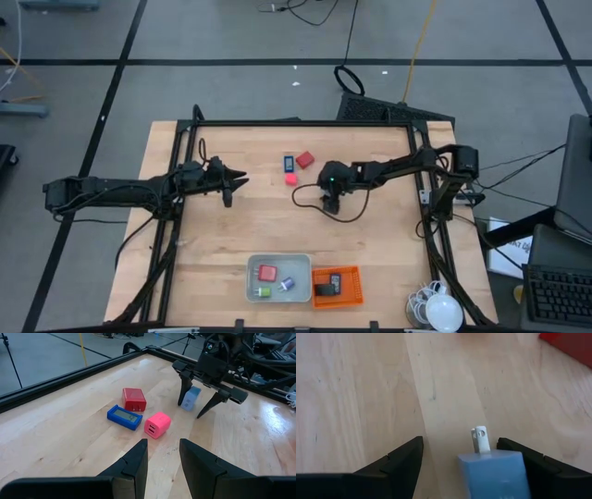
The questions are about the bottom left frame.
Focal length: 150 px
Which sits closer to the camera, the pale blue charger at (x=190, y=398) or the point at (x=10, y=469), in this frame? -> point at (x=10, y=469)
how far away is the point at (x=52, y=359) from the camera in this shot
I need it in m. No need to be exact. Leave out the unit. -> 2.31
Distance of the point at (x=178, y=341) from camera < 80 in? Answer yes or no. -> No
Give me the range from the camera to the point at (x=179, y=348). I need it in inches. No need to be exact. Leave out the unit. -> 175
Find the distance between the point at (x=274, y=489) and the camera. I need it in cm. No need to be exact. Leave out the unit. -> 4
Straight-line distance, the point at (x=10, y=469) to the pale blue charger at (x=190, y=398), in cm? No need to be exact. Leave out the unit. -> 35
